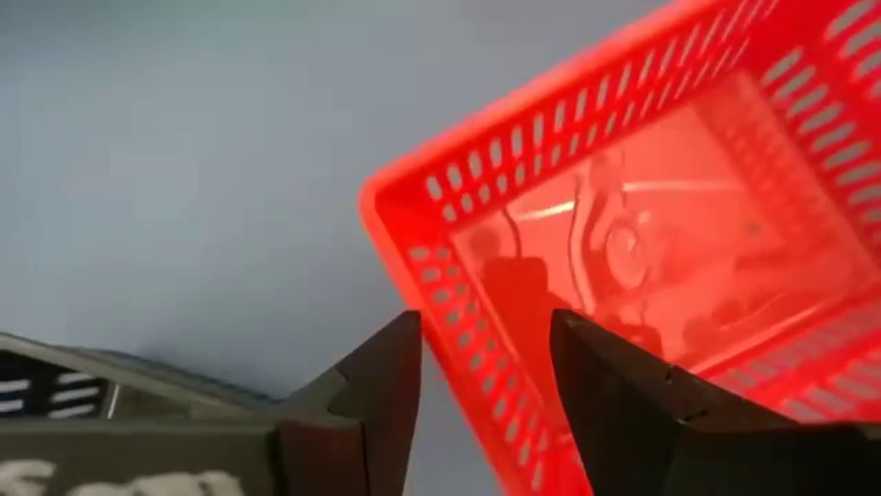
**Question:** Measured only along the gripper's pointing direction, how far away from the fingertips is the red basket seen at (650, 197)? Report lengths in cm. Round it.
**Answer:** 7

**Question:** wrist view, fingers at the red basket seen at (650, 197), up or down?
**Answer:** up

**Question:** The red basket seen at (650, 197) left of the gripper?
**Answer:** No.

